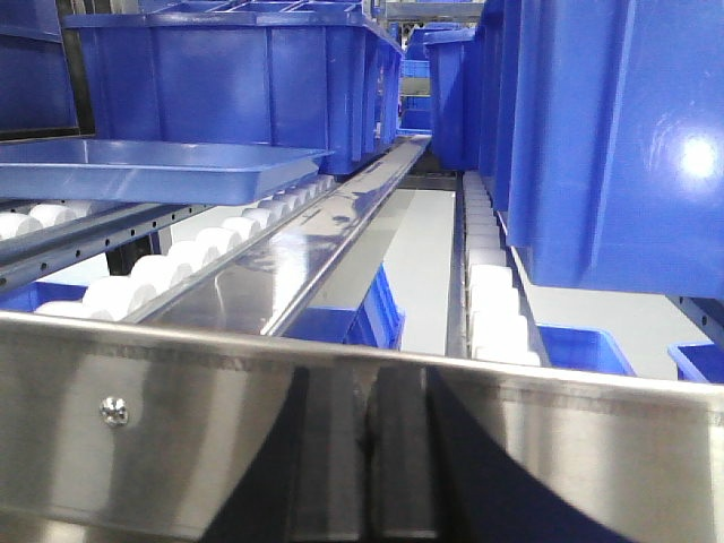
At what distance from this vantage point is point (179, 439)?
17.1cm

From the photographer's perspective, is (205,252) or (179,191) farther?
(179,191)

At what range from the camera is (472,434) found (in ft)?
0.280

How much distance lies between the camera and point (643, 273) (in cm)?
27.5

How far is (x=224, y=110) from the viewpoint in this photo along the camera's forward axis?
2.136 ft

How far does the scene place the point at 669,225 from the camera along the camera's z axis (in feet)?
0.872

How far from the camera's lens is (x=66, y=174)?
0.406 meters

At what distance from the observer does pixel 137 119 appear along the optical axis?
67.8 cm

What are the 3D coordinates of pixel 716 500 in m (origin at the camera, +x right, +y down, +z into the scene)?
(0.091, 0.064, 0.144)

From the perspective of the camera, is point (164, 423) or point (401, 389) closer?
point (401, 389)

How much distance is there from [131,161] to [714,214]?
59.1 centimetres

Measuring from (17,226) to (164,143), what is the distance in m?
0.287

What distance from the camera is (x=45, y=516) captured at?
0.186m

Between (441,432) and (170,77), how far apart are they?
656 millimetres

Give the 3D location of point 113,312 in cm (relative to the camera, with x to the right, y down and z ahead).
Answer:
(-9.9, 2.4, 22.5)

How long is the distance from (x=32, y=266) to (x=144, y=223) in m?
0.147

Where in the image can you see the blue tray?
(148,170)

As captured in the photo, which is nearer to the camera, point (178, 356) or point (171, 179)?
point (178, 356)
